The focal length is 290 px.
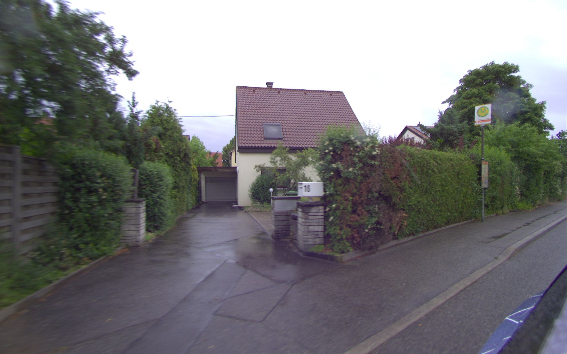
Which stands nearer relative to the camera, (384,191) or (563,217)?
(384,191)

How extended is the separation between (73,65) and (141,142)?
7.01 metres

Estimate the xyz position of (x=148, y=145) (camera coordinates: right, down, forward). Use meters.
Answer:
(-4.36, -0.89, 9.76)

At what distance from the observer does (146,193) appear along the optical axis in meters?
8.32

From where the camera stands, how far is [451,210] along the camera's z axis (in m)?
7.96

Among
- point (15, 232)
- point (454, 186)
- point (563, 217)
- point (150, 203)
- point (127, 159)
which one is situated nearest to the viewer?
point (15, 232)

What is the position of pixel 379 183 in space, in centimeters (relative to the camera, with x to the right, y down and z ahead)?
(186, 18, 546)

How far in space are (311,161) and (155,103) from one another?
10534 mm

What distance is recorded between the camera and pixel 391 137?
10284 millimetres

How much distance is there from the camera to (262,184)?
54.7 feet

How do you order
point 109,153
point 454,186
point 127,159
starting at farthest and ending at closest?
point 454,186 > point 127,159 > point 109,153

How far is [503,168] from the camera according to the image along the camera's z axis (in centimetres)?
1046

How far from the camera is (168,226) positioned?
372 inches

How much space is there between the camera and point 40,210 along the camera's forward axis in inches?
185

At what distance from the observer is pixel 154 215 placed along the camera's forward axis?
8.43 meters

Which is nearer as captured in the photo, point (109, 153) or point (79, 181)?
point (79, 181)

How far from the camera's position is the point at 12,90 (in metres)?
2.56

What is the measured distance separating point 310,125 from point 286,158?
13.0ft

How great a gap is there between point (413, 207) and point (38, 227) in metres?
6.93

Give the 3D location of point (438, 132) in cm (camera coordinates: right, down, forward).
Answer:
(774, -191, 1425)

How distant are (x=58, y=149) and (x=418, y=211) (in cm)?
734

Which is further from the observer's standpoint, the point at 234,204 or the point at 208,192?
the point at 208,192

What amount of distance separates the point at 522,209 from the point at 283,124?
13697 mm
